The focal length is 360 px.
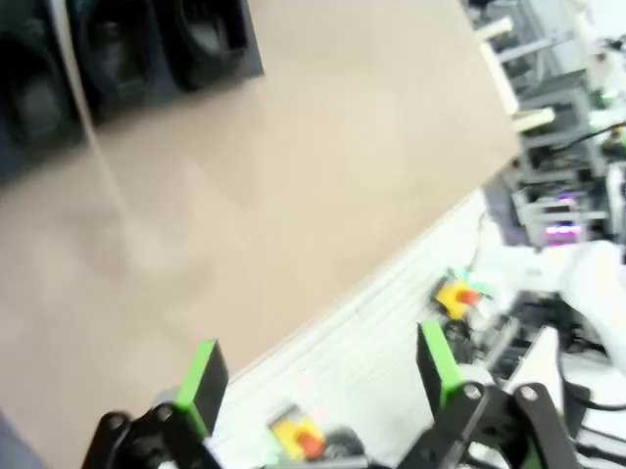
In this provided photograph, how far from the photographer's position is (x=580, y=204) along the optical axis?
2.115 metres

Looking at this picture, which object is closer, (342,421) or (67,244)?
(67,244)

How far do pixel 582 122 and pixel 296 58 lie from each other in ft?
7.277

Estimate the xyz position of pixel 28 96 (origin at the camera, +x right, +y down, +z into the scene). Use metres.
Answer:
(-0.303, -0.149, 0.272)

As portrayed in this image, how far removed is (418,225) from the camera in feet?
2.050

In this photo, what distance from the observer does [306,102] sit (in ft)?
1.673

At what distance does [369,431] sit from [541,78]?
9.841 ft

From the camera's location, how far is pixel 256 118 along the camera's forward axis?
470 millimetres

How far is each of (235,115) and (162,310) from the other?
273 mm

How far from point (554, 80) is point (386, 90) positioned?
105.20 inches

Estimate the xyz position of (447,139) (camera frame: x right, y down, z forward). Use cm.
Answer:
(27.1, -19.3, 67.0)

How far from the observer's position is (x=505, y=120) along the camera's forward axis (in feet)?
2.639

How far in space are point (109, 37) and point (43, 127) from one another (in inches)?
4.67

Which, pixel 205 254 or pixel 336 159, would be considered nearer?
pixel 205 254

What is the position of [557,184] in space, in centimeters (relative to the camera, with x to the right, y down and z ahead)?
(190.1, -39.6, 229.7)

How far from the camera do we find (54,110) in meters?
0.296

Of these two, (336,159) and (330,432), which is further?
(330,432)

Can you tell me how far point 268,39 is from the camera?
479mm

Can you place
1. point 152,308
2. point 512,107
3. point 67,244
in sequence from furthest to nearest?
1. point 512,107
2. point 152,308
3. point 67,244

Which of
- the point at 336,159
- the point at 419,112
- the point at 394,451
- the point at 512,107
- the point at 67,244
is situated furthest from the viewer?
the point at 512,107

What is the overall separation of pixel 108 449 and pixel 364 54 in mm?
639

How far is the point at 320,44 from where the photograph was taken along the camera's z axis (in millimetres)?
524

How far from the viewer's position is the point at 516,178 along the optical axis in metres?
2.387
